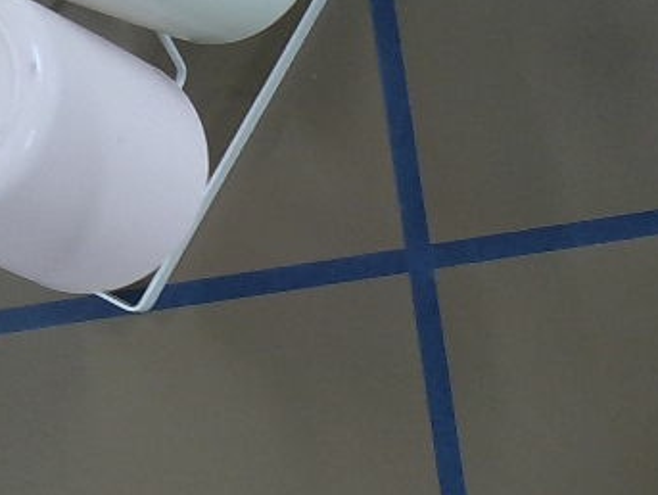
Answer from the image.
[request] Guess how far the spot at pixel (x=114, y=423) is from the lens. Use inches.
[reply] 14
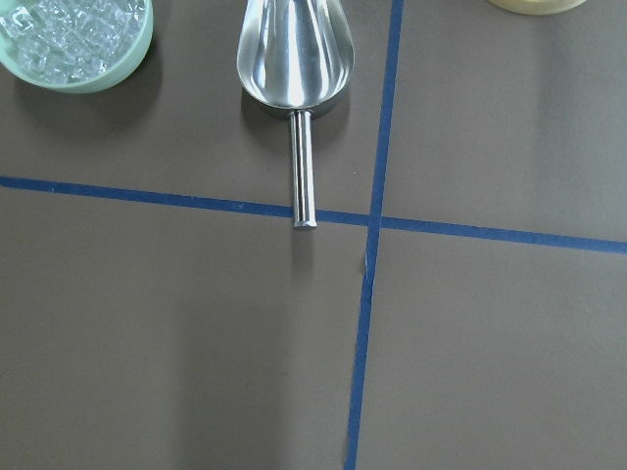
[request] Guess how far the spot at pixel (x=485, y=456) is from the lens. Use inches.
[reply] 15
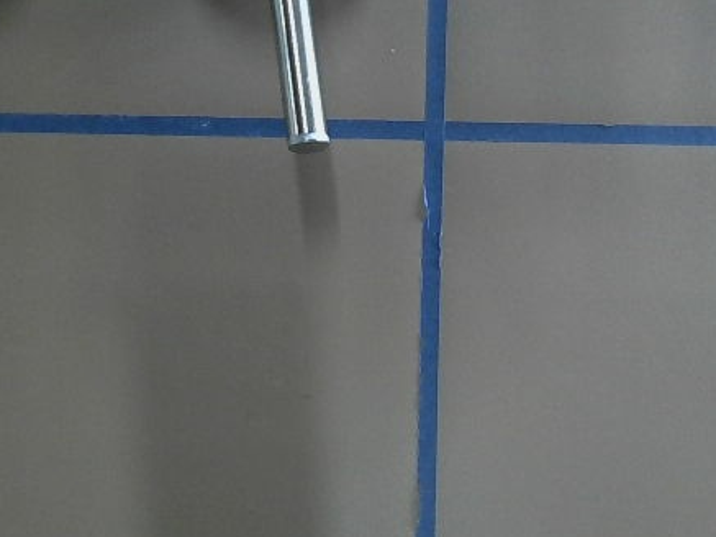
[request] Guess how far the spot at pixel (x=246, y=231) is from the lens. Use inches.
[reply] 16
